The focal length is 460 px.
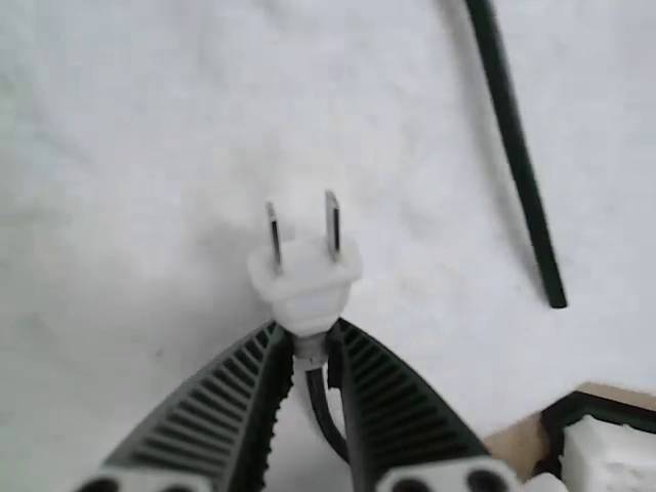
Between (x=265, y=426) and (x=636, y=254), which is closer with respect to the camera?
(x=265, y=426)

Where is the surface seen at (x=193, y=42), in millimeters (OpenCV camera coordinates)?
(-27, -43, 99)

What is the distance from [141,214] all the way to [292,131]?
0.044 m

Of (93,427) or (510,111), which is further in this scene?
(93,427)

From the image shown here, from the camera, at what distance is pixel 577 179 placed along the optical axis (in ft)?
0.402

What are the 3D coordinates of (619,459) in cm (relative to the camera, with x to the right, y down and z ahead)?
(8.9, 6.4, 13.7)

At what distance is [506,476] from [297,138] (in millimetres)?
79

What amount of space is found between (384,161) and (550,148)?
0.138 ft

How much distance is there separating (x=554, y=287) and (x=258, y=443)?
0.094 meters

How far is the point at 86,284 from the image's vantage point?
0.127 meters

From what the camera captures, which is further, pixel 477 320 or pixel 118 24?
pixel 477 320

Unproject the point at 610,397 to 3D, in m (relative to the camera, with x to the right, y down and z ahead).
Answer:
(0.098, 0.052, 0.157)

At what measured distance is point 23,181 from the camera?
0.111 m

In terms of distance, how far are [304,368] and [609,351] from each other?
0.342 ft

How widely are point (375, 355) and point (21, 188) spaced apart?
0.308 feet

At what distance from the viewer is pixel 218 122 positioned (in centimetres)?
10.7

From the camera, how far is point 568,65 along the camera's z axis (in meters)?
0.108

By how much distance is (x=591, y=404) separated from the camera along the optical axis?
149mm

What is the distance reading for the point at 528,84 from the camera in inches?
4.30

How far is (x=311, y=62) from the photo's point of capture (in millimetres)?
103

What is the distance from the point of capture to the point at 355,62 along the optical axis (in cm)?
10.4
